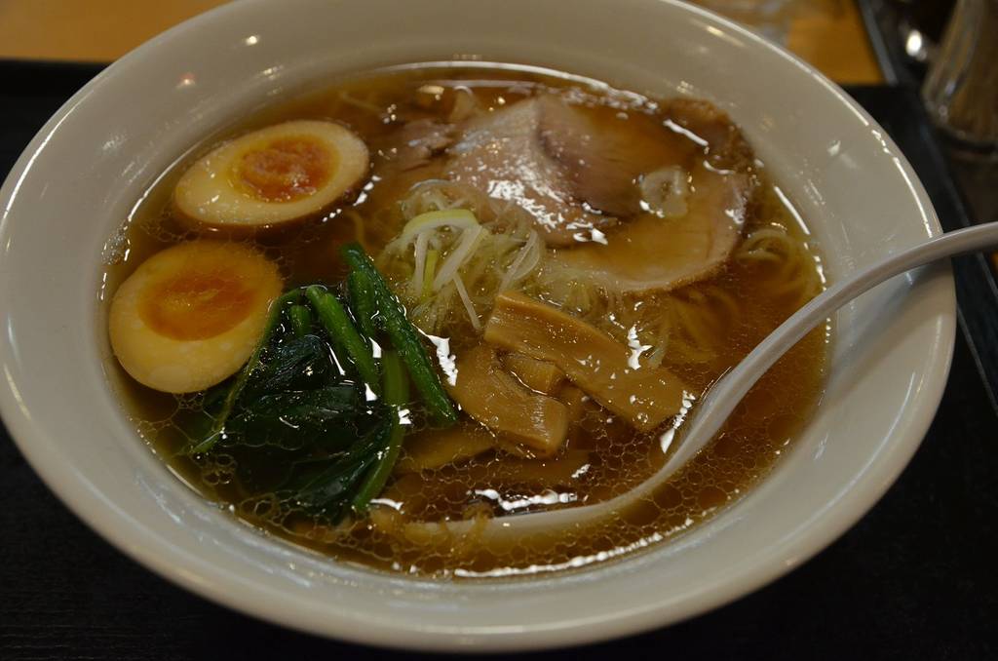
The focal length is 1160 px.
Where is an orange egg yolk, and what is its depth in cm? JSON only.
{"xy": [196, 304], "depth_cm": 28.8}
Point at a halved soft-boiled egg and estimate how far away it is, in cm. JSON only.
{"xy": [274, 175], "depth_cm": 32.0}
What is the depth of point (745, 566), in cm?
22.3
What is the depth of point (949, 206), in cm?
35.0
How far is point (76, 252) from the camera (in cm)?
28.1
